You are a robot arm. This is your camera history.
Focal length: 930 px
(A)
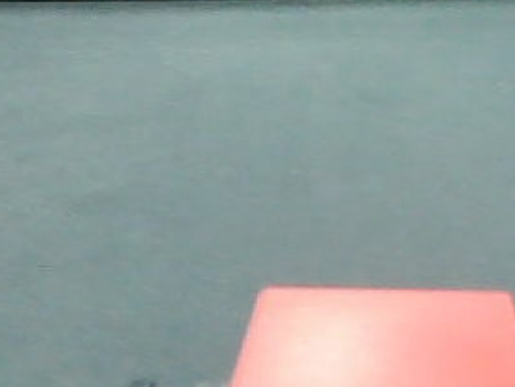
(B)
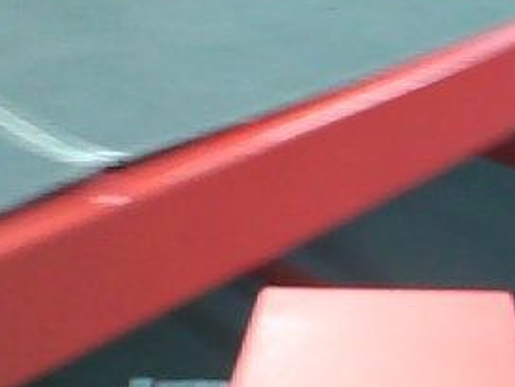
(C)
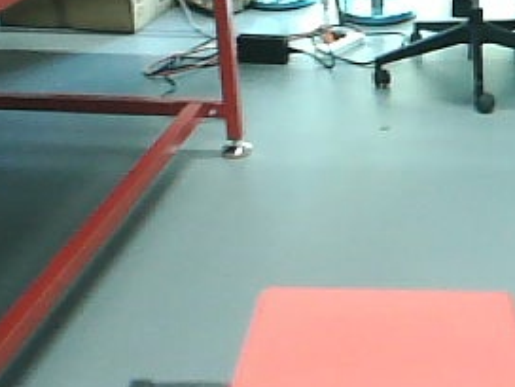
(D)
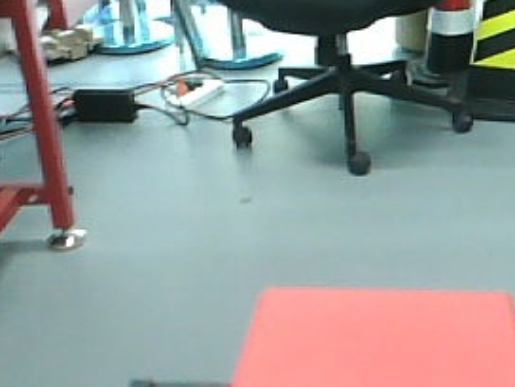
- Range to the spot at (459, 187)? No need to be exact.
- 225 centimeters
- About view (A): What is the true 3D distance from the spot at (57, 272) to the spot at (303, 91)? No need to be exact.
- 29 centimeters
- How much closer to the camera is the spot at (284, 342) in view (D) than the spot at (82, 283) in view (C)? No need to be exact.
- 192 centimeters
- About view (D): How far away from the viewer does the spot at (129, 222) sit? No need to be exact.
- 226 centimeters
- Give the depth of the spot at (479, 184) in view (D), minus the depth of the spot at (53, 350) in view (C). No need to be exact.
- 44 centimeters
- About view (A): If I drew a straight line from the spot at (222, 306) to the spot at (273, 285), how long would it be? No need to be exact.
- 3 centimeters
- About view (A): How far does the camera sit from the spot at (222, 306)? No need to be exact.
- 50 centimeters
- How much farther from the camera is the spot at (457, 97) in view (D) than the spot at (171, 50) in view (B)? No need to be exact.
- 180 centimeters
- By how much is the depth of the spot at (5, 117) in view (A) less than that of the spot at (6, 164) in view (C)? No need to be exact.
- 186 centimeters
